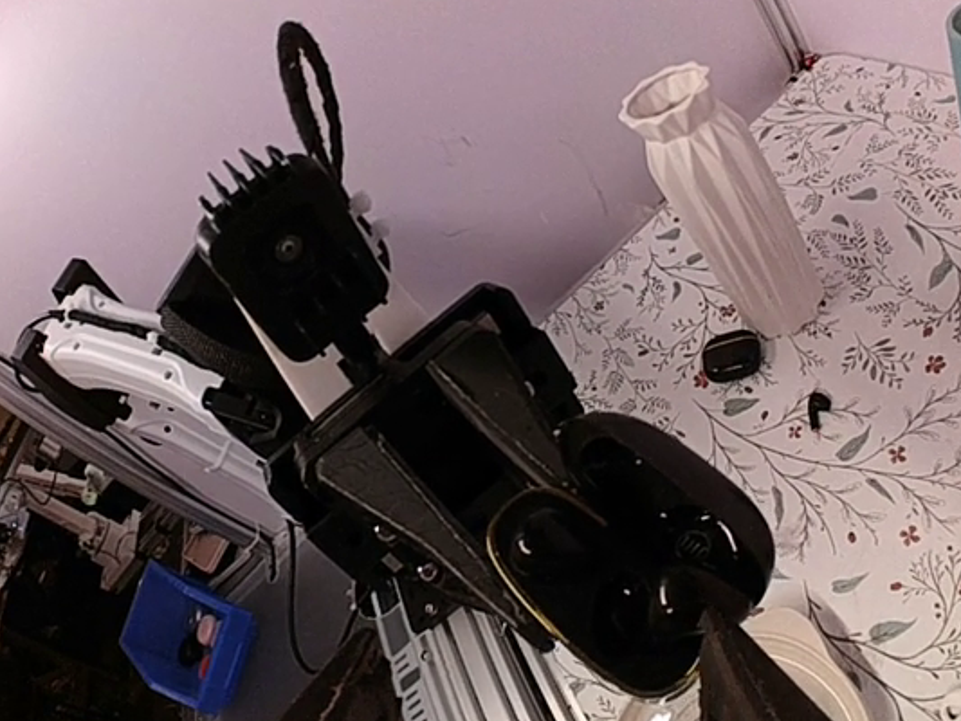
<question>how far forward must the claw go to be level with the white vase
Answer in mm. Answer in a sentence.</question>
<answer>The gripper's remaining advance to be level with the white vase is 339 millimeters.</answer>
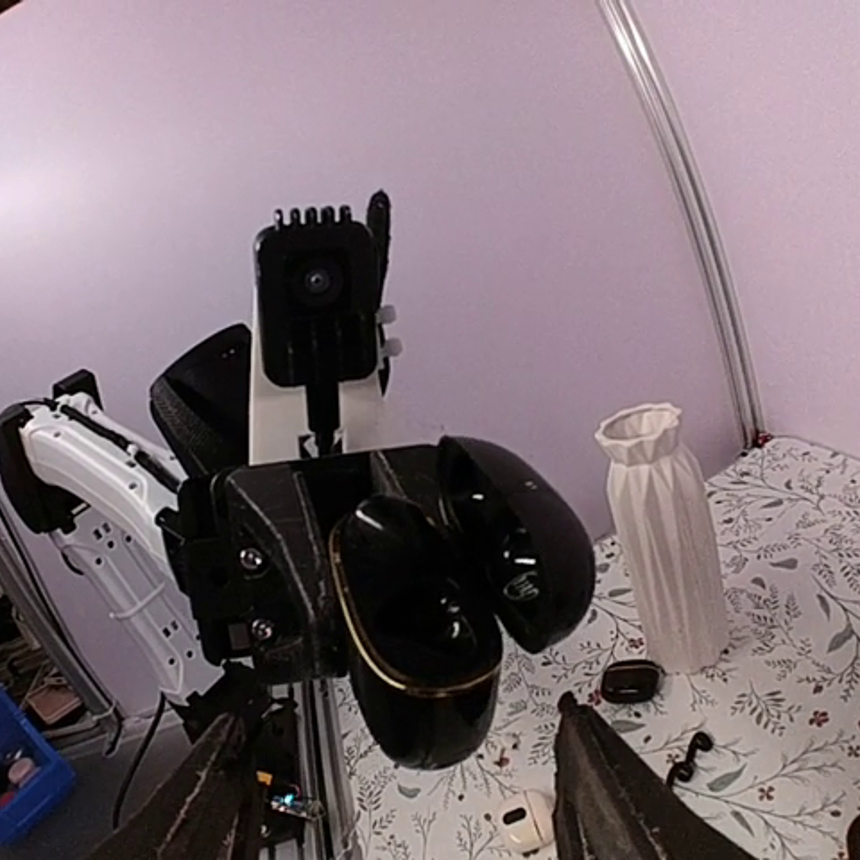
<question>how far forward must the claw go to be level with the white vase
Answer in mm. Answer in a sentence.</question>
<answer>The gripper's remaining advance to be level with the white vase is 302 millimeters.</answer>
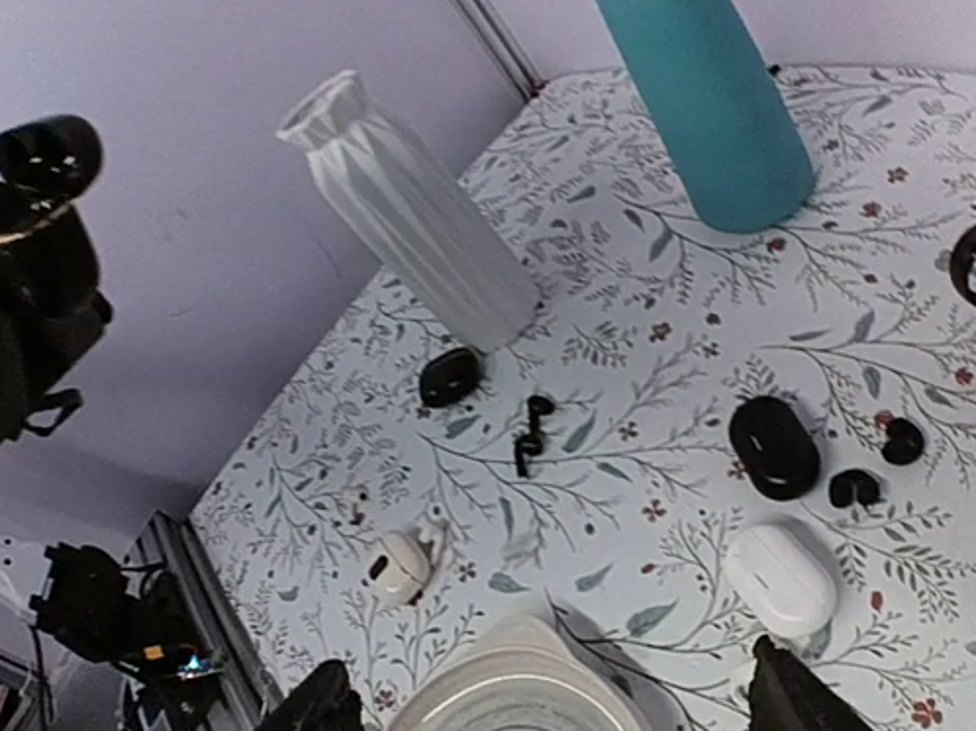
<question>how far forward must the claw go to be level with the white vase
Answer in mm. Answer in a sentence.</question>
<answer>The gripper's remaining advance to be level with the white vase is 371 millimeters.</answer>
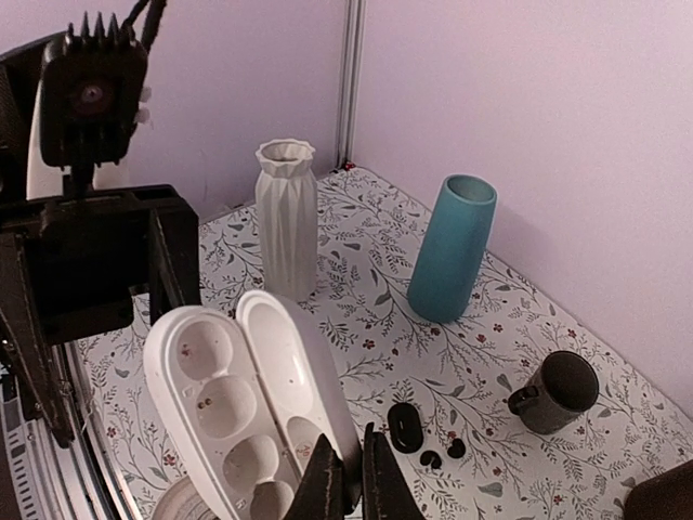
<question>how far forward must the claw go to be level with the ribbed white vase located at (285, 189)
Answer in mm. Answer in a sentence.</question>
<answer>The gripper's remaining advance to be level with the ribbed white vase is 355 millimeters.</answer>
